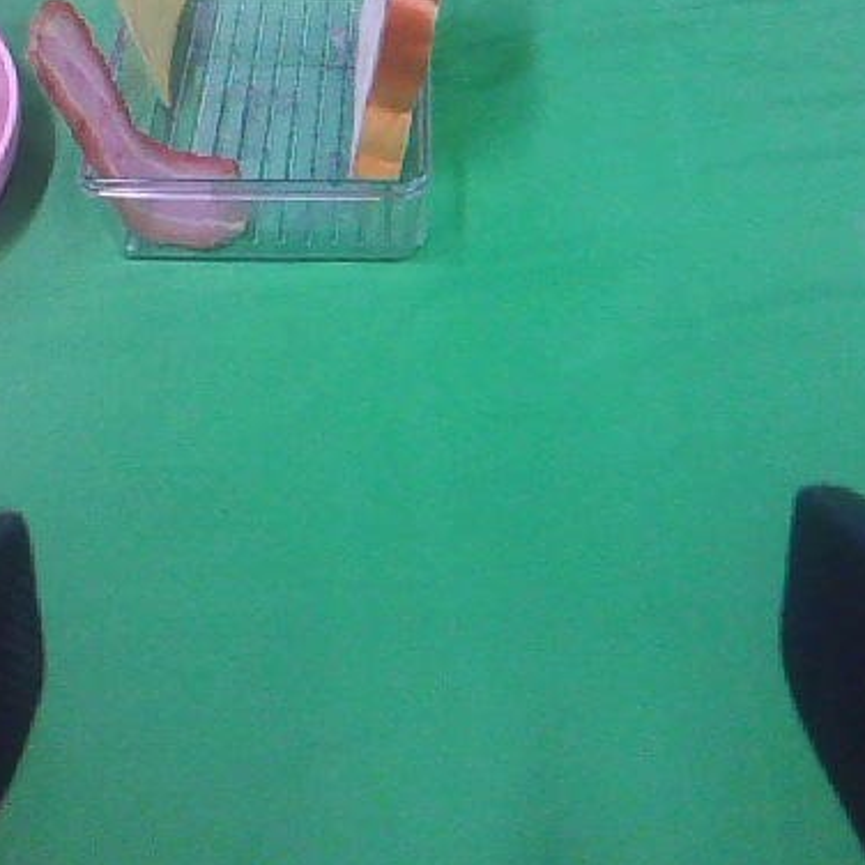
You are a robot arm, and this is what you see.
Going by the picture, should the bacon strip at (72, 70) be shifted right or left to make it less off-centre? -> right
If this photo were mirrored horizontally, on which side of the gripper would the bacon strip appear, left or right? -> right
